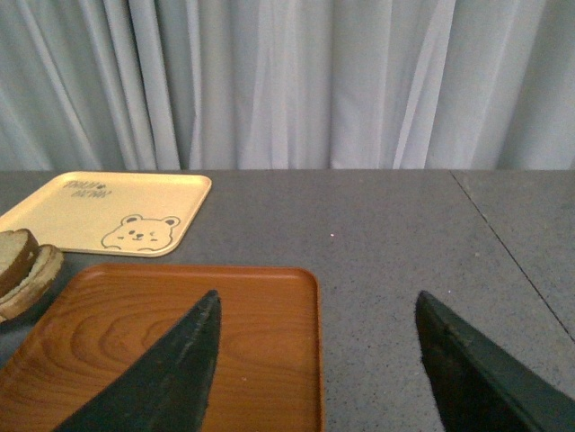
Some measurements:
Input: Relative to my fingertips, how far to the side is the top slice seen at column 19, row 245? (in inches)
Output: Left 11.6 in.
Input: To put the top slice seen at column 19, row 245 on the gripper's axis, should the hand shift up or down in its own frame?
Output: Down.
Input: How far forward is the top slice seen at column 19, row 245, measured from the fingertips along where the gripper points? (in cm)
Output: Approx. 23.8 cm.
